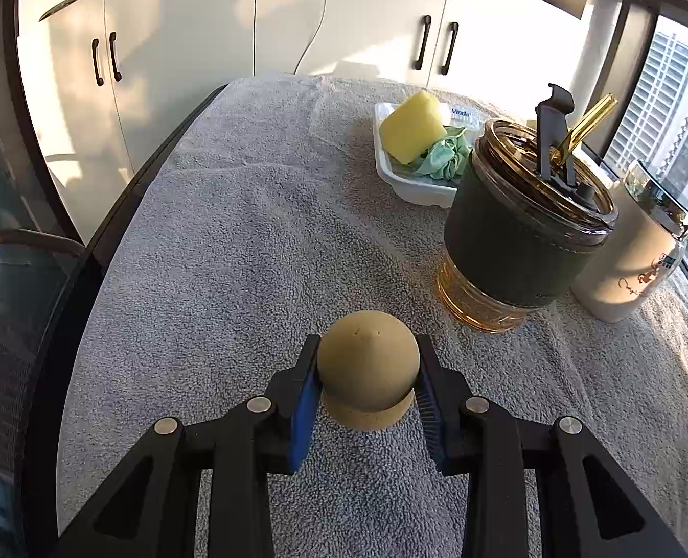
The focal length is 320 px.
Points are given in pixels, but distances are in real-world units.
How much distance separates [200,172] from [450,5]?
592 millimetres

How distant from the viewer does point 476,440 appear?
6.6cm

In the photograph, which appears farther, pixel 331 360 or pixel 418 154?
pixel 418 154

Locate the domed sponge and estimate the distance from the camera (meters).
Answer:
[366, 362], 0.094 meters

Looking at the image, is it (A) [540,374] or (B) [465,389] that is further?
(A) [540,374]

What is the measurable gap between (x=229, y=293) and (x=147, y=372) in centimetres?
7.3

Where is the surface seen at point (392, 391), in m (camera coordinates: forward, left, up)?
(0.094, -0.015, -0.035)

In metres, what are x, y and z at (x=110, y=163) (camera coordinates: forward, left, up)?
(0.672, 0.673, 0.315)

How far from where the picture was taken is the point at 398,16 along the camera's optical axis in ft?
1.501

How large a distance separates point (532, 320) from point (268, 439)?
0.195 meters

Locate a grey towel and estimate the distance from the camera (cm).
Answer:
(246,265), 20.5 cm

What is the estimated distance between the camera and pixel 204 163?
28.2 cm

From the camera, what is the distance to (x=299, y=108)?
38.3cm

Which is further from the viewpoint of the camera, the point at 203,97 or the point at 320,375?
the point at 203,97

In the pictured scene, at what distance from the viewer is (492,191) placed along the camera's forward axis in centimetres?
12.3

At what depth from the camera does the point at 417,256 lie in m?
0.224

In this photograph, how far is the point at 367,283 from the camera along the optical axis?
0.668 ft

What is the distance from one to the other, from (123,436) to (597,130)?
3.304 ft

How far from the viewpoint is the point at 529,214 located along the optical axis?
113mm
